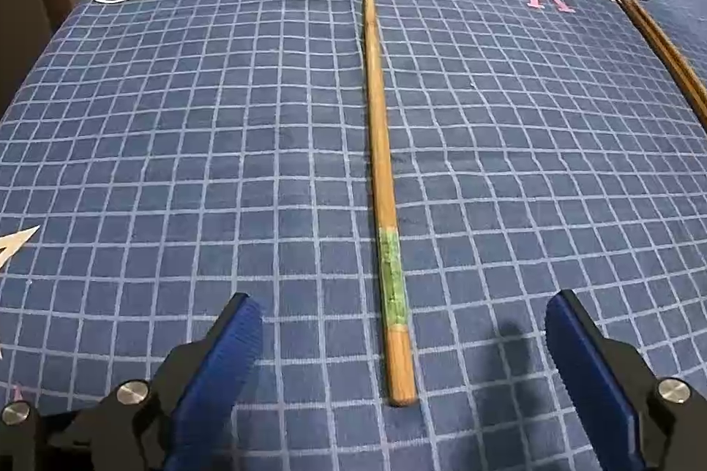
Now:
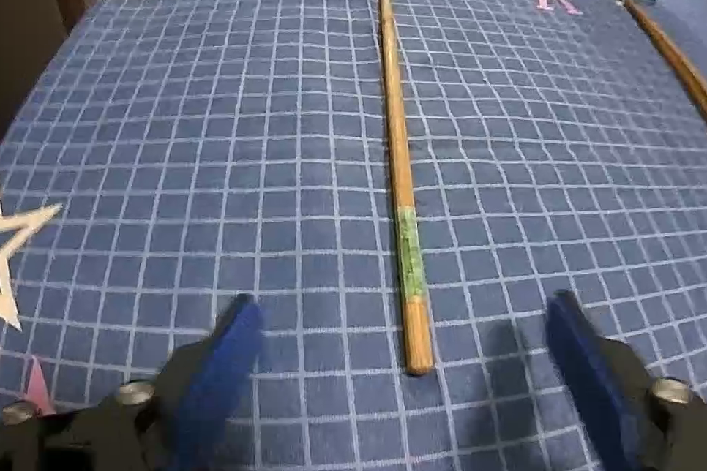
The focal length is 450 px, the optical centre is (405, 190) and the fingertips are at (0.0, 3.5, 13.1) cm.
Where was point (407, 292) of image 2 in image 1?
[388, 320]
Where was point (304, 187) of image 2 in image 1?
[282, 206]
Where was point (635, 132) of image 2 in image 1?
[630, 137]
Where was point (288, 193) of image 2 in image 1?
[266, 213]
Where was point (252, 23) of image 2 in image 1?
[231, 29]
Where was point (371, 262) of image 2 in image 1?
[352, 286]
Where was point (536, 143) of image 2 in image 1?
[526, 152]
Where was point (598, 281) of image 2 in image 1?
[590, 300]
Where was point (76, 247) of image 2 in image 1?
[53, 273]
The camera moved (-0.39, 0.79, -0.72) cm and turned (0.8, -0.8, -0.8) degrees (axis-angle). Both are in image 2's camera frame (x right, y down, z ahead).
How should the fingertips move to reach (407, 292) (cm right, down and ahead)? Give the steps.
In image 1: (388, 320)
Lens distortion: small
With the camera's turn undone = (388, 320) rotated by (-0.8, 0.8, 0.8) degrees = (392, 327)
Disparity in y = 327 - 292 = 35 px
Pixels from centre = 327 - 190 = 137 px
Depth = (focal length × move down - pixels from centre × move ahead) / disparity = (450 × 0.79 - 137 × (-0.72)) / 35 = (355.5 - (-98.64)) / 35 = 454.14 / 35 = 13.0 cm
Right of the camera = (x - centre x) × depth / focal length = (407 - 405) × 13.0 / 450 = 0.1 cm
Down from the camera = (y - centre y) × depth / focal length = (292 - 190) × 13.0 / 450 = 2.9 cm
From the fingertips = (right, down, depth) - fingertips = (0.1, 2.9, 13.0) - (0.0, 3.5, 13.1) = (0.1, -0.6, -0.1) cm
Between the fingers? yes
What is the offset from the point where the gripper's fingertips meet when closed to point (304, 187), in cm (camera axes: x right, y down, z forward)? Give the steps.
In image 1: (282, 206)
Lens distortion: small
With the camera's turn undone = (282, 206) rotated by (-0.8, 0.8, 0.8) degrees = (288, 211)
Disparity in y = 211 - 187 = 24 px
Pixels from centre = 211 - 190 = 21 px
Depth = (focal length × move down - pixels from centre × move ahead) / disparity = (450 × 0.79 - 21 × (-0.72)) / 24 = (355.5 - (-15.12)) / 24 = 370.62 / 24 = 15.4 cm
Right of the camera = (x - centre x) × depth / focal length = (304 - 405) × 15.4 / 450 = -3.5 cm
Down from the camera = (y - centre y) × depth / focal length = (187 - 190) × 15.4 / 450 = -0.1 cm
From the fingertips = (right, down, depth) - fingertips = (-3.5, -0.1, 15.4) - (0.0, 3.5, 13.1) = (-3.5, -3.6, 2.3) cm
Between the fingers? no
